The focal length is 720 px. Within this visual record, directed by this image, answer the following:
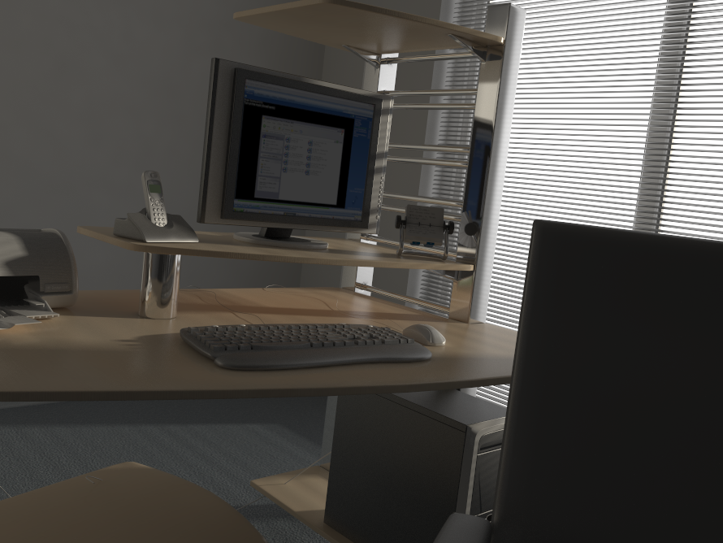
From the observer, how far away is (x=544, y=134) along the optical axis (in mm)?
2803

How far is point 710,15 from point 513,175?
958mm

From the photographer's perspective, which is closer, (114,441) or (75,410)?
(114,441)

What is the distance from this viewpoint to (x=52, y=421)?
2886mm

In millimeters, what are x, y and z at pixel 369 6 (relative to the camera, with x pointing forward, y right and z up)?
(1642, 18, 609)

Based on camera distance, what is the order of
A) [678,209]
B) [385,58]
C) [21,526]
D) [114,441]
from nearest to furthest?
[21,526] → [385,58] → [678,209] → [114,441]

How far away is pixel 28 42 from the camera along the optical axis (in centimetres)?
282

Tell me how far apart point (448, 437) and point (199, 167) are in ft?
7.10

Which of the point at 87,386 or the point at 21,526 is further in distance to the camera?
the point at 21,526

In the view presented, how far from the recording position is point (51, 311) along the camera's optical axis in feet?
4.70

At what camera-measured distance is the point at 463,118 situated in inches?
123

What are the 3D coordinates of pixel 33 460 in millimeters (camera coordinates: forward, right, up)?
(2512, -1122, -647)

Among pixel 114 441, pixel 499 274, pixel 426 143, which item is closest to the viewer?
pixel 114 441

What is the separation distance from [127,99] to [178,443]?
1.46 meters

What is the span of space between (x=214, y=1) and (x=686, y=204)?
7.31 feet

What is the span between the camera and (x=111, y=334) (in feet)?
4.48

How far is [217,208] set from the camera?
1681 mm

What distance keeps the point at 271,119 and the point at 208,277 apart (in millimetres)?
1919

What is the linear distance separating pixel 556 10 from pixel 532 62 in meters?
0.21

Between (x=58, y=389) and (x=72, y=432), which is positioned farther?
(x=72, y=432)

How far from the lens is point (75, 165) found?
9.89 ft

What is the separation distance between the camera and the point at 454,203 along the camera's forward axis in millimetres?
1983

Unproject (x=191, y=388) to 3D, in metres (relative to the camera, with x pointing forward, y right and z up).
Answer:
(1.10, -0.26, -0.18)
